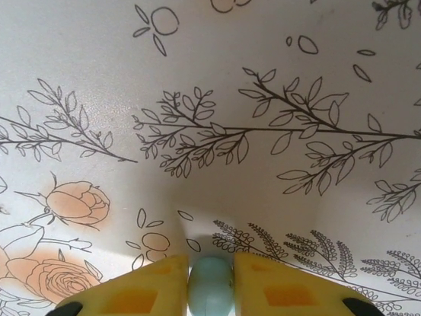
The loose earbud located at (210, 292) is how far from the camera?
0.087 metres
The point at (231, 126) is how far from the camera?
0.073 metres
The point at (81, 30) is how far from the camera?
0.063 metres
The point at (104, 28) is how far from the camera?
0.063 metres
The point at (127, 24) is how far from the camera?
0.063 metres
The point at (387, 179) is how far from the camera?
0.079 metres
